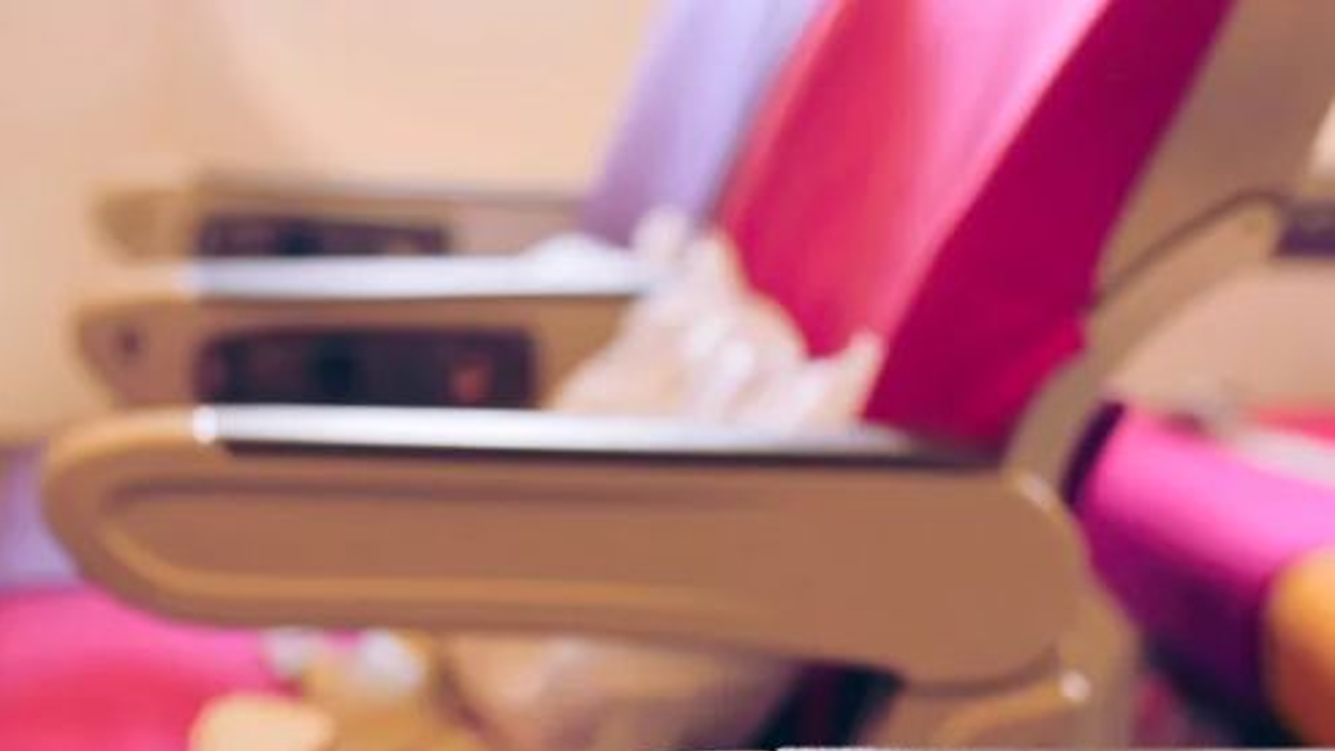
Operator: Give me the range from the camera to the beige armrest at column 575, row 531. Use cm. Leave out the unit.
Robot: 139.5
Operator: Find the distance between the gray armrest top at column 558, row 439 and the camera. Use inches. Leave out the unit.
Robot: 54.4
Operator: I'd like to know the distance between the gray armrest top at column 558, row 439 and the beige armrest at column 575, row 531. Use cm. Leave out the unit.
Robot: 4.0
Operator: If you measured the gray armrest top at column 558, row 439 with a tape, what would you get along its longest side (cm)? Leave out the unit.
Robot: 32.6
